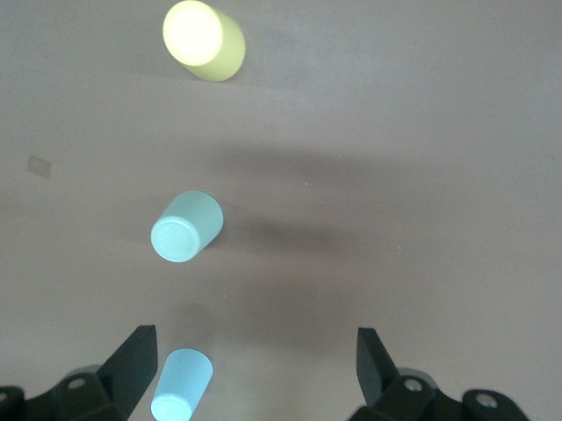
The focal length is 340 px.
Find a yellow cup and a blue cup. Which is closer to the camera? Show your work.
Yellow cup: pixel (203, 39), depth: about 31.5 cm
Blue cup: pixel (182, 386), depth: about 46.8 cm
Compare the depths: 31.5 < 46.8
Closer: yellow cup
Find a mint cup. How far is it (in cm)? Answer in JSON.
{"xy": [185, 226], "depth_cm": 37.1}
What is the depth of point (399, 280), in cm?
47.4
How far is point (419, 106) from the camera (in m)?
0.404
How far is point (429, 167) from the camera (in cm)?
42.5
